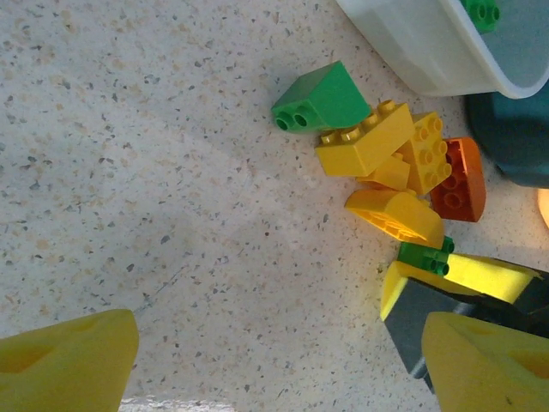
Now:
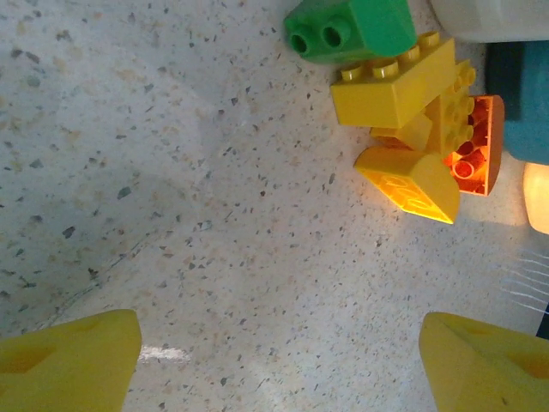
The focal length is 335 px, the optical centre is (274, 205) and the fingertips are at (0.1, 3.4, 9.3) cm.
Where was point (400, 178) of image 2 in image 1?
[381, 213]
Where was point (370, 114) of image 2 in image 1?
[345, 167]
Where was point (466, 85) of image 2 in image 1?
[435, 132]
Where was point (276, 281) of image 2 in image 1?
[285, 304]
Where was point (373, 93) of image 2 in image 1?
[343, 151]
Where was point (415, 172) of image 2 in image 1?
[390, 208]
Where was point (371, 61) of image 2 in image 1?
[341, 128]
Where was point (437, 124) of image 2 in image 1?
[414, 166]
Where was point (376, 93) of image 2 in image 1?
[345, 151]
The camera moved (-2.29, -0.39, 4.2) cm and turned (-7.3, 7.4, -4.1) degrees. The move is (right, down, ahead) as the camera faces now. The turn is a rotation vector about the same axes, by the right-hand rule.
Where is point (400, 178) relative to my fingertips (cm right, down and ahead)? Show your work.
Match in image 1: (381, 213)
Lens distortion: small
Corrected for the turn = (381, 213) rotated by (7.3, -7.4, 4.1) degrees = (336, 177)
Shift in x = 336 - 400 = -64 px
Pixels from centre = 336 - 274 = 62 px
Depth = (focal length × move right - pixels from centre × move ahead) / shift = (335 × (-2.29) - 62 × 4.2) / (-64) = (-767.15 - 260.4) / (-64) = -1027.55 / (-64) = 16.1 cm
Right of the camera = (x - centre x) × depth / focal length = (400 - 274) × 16.1 / 335 = 6.1 cm
Down from the camera = (y - centre y) × depth / focal length = (178 - 205) × 16.1 / 335 = -1.3 cm
Offset = (right, down, depth) - fingertips = (6.1, -1.3, 16.1) - (0.1, 3.4, 9.3) = (6.0, -4.7, 6.8) cm
Between the fingers? no
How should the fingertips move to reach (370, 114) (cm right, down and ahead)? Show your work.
Match in image 1: (345, 167)
Lens distortion: small
Corrected for the turn = (345, 167) rotated by (7.3, -7.4, 4.1) degrees = (306, 128)
Shift in x = 306 - 370 = -64 px
Pixels from centre = 306 - 274 = 32 px
Depth = (focal length × move right - pixels from centre × move ahead) / shift = (335 × (-2.29) - 32 × 4.2) / (-64) = (-767.15 - 134.4) / (-64) = -901.55 / (-64) = 14.1 cm
Right of the camera = (x - centre x) × depth / focal length = (370 - 274) × 14.1 / 335 = 4.0 cm
Down from the camera = (y - centre y) × depth / focal length = (114 - 205) × 14.1 / 335 = -3.8 cm
Offset = (right, down, depth) - fingertips = (4.0, -3.8, 14.1) - (0.1, 3.4, 9.3) = (3.9, -7.2, 4.8) cm
Between the fingers? no
